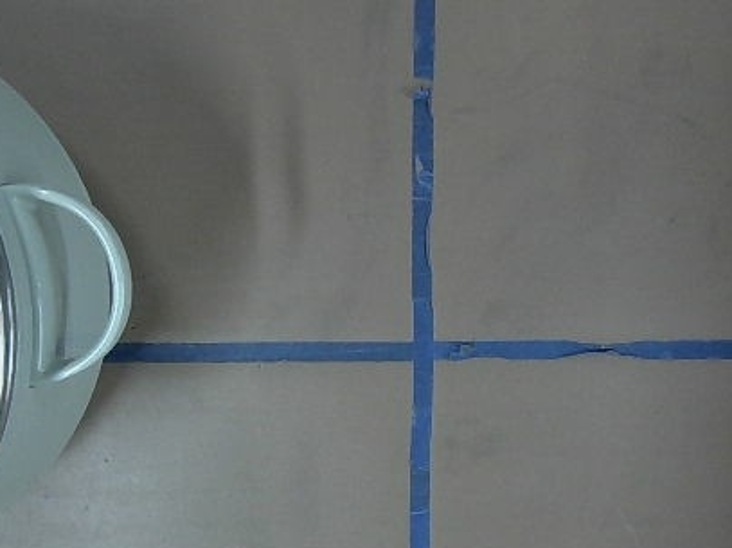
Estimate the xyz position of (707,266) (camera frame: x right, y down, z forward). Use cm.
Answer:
(16.9, -0.4, 41.5)

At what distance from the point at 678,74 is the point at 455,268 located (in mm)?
142

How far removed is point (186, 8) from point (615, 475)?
0.31 metres

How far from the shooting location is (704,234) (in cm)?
41.4

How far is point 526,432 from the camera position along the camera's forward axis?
421 mm

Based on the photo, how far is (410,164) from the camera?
1.333 ft

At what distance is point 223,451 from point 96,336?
122mm

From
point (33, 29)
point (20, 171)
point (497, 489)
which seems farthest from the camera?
point (497, 489)

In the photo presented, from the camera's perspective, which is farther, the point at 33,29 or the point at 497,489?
the point at 497,489

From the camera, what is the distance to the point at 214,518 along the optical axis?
0.42m

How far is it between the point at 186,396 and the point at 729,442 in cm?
27.5

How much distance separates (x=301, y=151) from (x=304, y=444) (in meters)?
0.15

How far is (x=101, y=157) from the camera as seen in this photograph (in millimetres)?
402

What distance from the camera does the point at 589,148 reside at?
40.8cm

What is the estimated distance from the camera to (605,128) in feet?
1.33

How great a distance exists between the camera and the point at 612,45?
403 millimetres

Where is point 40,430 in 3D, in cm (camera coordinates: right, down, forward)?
(-12.7, 6.1, 32.1)

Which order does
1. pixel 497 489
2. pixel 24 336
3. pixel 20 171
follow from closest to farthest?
pixel 24 336, pixel 20 171, pixel 497 489

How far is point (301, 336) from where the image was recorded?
16.27 inches

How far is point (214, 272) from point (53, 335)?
0.12m

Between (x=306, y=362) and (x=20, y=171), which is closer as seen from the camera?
(x=20, y=171)

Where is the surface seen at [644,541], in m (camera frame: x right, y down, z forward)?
(0.143, 0.138, 0.429)

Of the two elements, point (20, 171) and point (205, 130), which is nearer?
point (20, 171)
